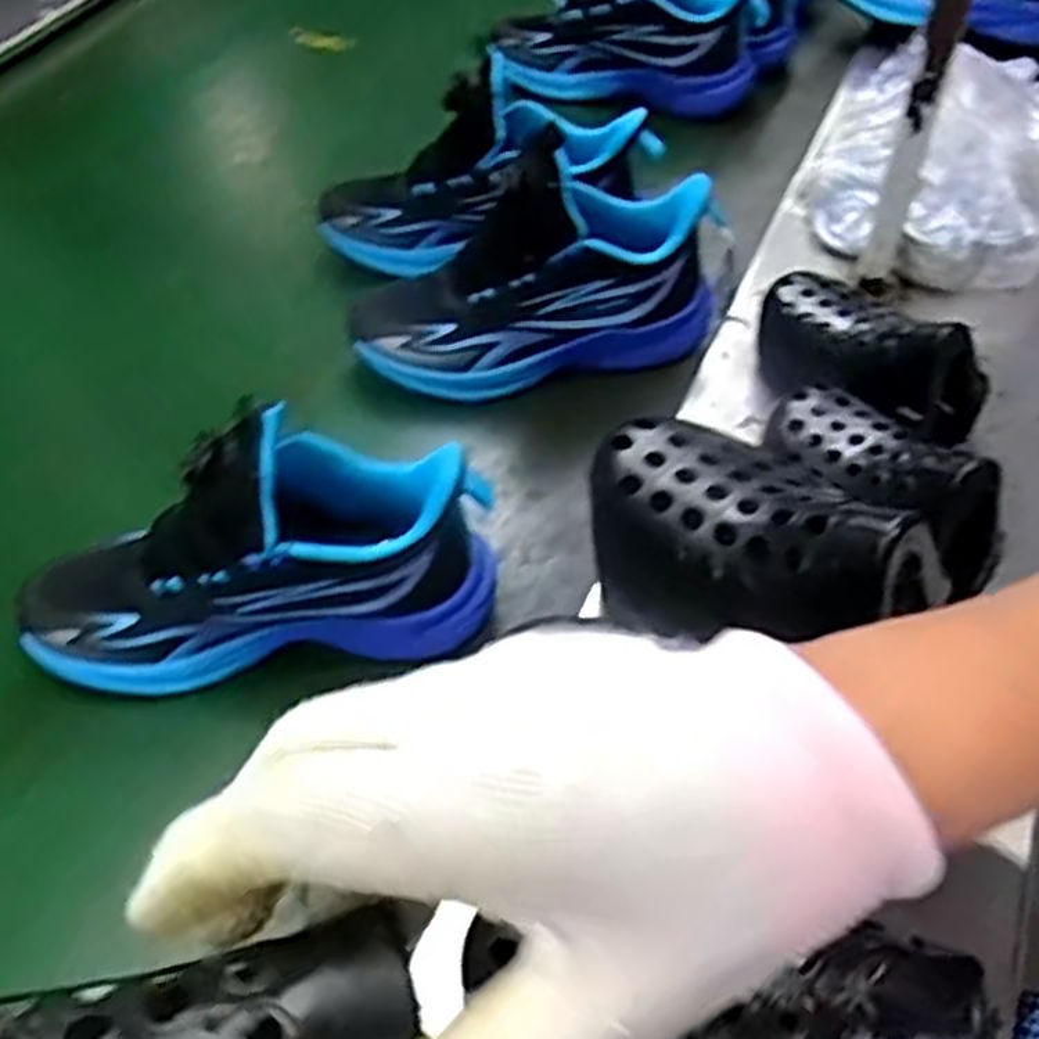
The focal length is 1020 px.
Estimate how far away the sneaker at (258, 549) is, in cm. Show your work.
Opposite edges: (18, 614), (493, 549)
Physical size parallel to the image plane ≈ 24.2 cm
Size in the image = √((493 - 18)² + (614 - 549)²) = 479 px
Distance from the camera = focal length × physical size / size in the image = 1020 × 24.2 / 479 = 51.5 cm
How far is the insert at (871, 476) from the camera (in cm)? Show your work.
Opposite edges: (783, 396), (995, 570)
Physical size parallel to the image plane ≈ 14.2 cm
Size in the image = √((995 - 783)² + (570 - 396)²) = 274 px
Distance from the camera = focal length × physical size / size in the image = 1020 × 14.2 / 274 = 52.9 cm
